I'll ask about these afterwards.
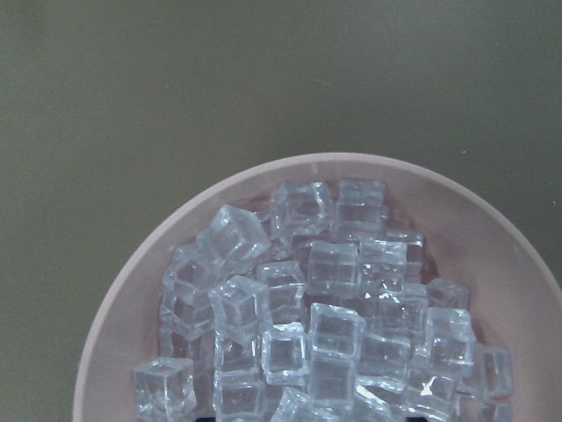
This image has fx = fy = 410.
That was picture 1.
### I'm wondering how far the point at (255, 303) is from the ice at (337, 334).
4.1 centimetres

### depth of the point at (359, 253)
19.6 centimetres

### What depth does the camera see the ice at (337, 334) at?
19.1 centimetres

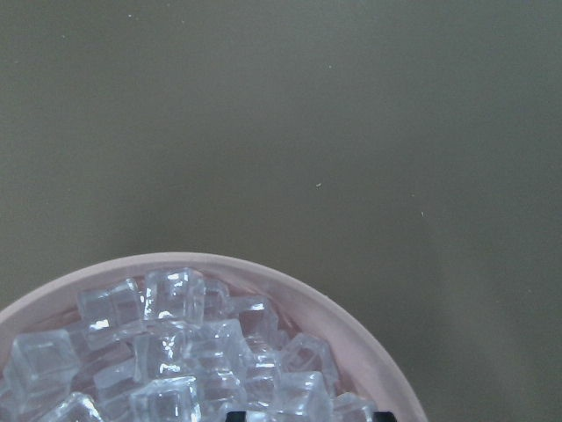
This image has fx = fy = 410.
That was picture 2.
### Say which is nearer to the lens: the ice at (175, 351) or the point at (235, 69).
the ice at (175, 351)

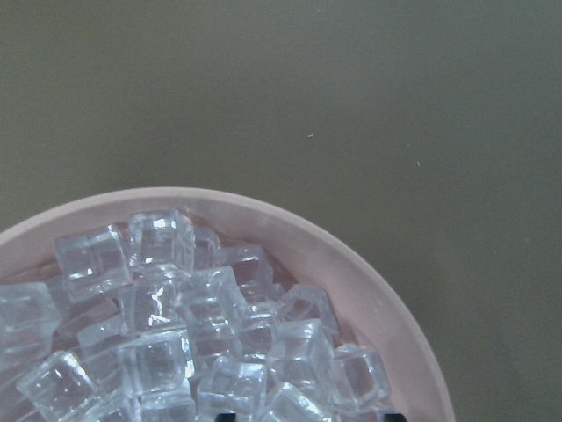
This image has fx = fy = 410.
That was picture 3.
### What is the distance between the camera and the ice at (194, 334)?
17.1 centimetres

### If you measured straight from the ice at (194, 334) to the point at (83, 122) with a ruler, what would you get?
14.3 centimetres

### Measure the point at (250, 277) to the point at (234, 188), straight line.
7.3 centimetres

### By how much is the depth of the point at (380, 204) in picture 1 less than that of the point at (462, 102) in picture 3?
7.3 centimetres

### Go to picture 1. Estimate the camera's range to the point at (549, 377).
17.8 centimetres

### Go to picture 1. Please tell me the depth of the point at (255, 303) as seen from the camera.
19.4 centimetres

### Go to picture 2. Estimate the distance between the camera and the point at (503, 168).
27.3 centimetres

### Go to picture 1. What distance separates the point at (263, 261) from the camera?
20.2 centimetres

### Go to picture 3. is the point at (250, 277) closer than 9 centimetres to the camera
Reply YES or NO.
NO

